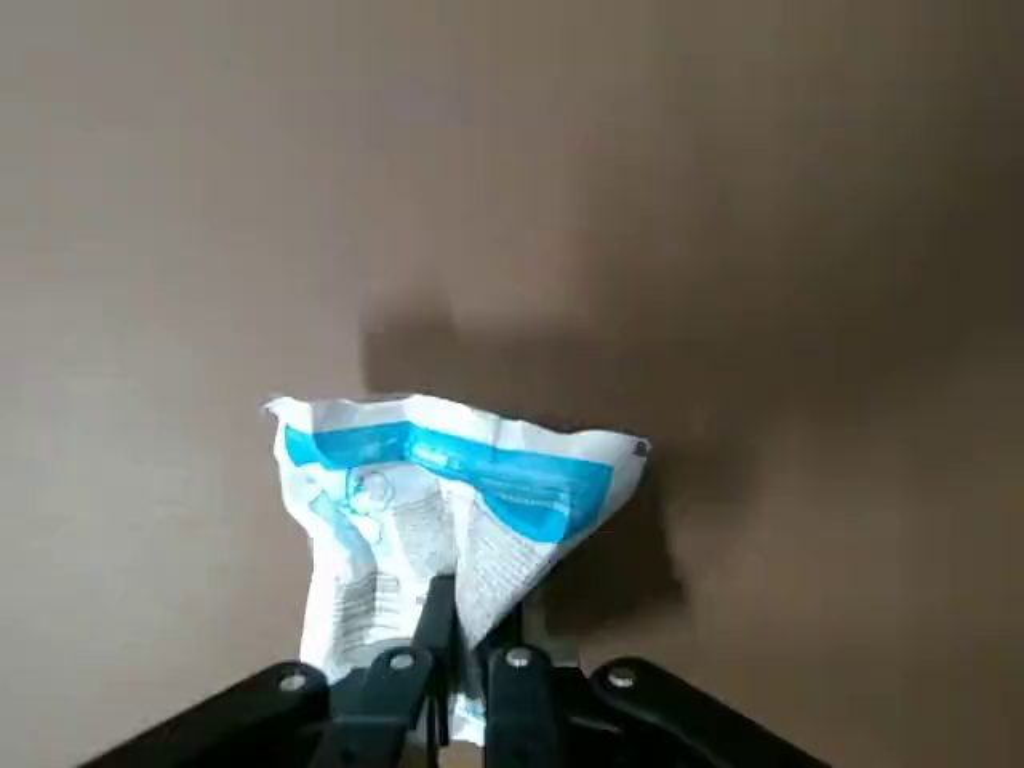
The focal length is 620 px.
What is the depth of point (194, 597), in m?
0.191
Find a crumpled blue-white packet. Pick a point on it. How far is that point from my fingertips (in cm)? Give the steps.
Where the fingertips would meet: at (480, 603), depth: about 15.6 cm
Crumpled blue-white packet: at (448, 512), depth: about 14.2 cm
Ahead = object depth - fingertip depth = 14.2 - 15.6 = -1.4 cm
Right of the fingertips: about -0.6 cm
Down from the fingertips: about -2.6 cm
Straight-line distance = sqrt(ahead^2 + right^2 + down^2) = sqrt((-1.4)^2 + (-0.6)^2 + (-2.6)^2) = 3.0 cm
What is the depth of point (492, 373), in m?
0.160
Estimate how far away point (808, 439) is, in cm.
16.2
